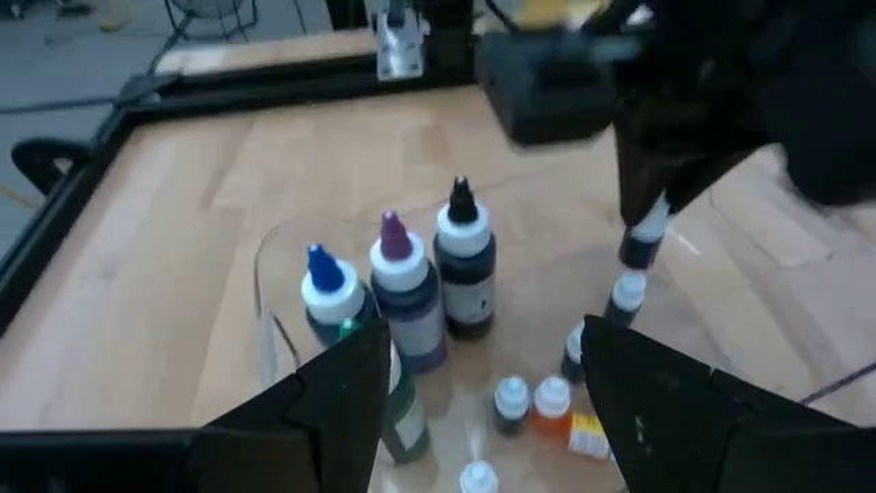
* **width of the small dark bottle at pixel [463, 244] (meters):** 0.032
* **the tiny orange bottle at pixel [552, 410] real width (meters):** 0.018
* **front-most of the small blue-tipped bottle at pixel [336, 295], the tiny orange bottle at pixel [552, 410]:** small blue-tipped bottle
* **range the tiny orange bottle at pixel [552, 410] to the small blue-tipped bottle at pixel [336, 295] (meters):** 0.125
